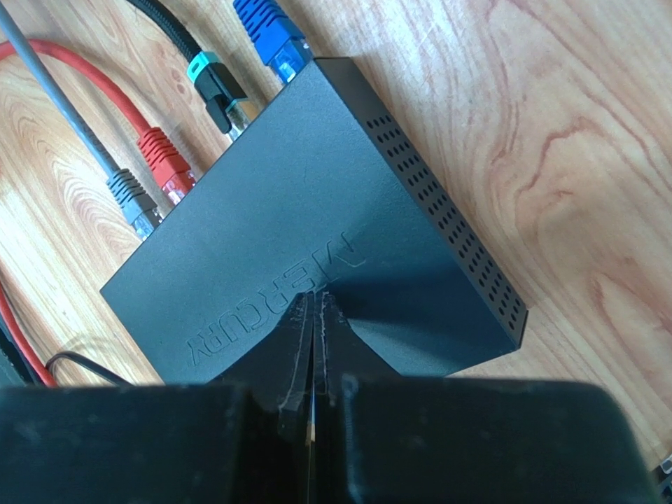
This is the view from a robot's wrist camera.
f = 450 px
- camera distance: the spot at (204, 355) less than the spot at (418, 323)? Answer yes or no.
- No.
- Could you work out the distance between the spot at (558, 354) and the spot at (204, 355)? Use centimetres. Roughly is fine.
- About 14 centimeters.
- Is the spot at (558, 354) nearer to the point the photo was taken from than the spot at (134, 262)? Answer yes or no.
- Yes.
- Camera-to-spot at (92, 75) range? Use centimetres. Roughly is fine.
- About 18 centimeters.
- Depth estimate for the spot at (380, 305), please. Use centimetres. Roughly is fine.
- About 14 centimeters.
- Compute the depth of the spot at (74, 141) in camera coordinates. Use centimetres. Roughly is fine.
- About 22 centimeters.
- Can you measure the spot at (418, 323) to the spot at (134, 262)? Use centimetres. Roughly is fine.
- About 12 centimeters.
